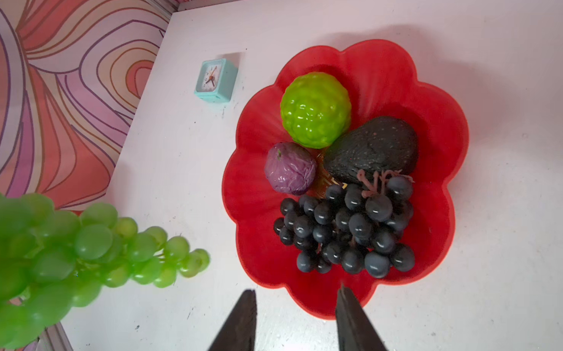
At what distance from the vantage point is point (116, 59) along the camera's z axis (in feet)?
2.01

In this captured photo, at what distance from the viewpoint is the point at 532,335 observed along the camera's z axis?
18.2 cm

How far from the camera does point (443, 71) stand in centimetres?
25.0

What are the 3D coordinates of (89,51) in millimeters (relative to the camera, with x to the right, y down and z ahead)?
(-417, -256, 575)

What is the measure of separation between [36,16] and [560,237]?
32.34 inches

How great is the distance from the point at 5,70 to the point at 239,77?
0.44 m

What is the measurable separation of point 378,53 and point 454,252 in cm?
18.8

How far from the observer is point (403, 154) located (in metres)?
0.21

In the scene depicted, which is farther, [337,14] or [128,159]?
[128,159]

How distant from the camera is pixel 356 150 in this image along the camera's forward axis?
23.1cm

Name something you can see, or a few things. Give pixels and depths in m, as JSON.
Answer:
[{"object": "scalloped glossy red plastic bowl", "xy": [439, 115], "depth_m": 0.206}, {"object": "bumpy lime-green ball", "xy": [315, 109], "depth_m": 0.250}]

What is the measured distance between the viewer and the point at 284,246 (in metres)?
0.29

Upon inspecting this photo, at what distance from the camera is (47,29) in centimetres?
52.1

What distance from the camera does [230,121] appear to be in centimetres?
42.4

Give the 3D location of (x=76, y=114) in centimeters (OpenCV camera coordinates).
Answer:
(-44.5, -12.7, 58.6)

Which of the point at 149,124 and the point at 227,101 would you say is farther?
the point at 149,124

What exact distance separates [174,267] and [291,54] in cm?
31.2
